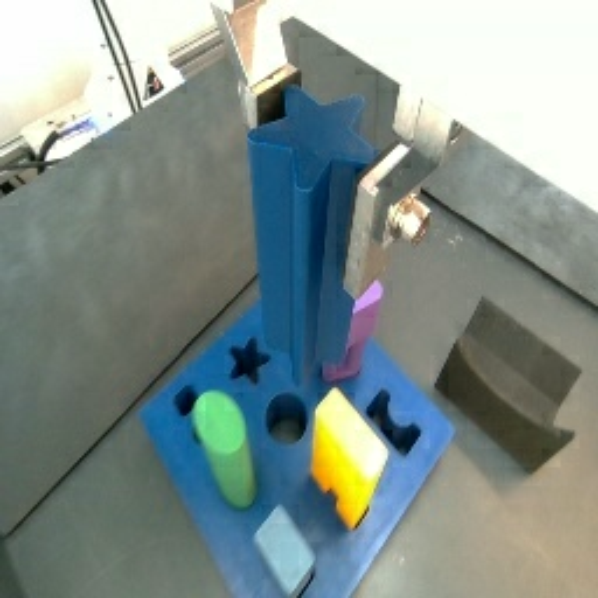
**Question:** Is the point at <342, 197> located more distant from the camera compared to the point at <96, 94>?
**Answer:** No.

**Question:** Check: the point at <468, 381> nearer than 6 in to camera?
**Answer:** No.

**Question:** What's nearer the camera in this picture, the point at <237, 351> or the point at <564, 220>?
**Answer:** The point at <237, 351>.

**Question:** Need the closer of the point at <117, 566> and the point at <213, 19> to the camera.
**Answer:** The point at <117, 566>.

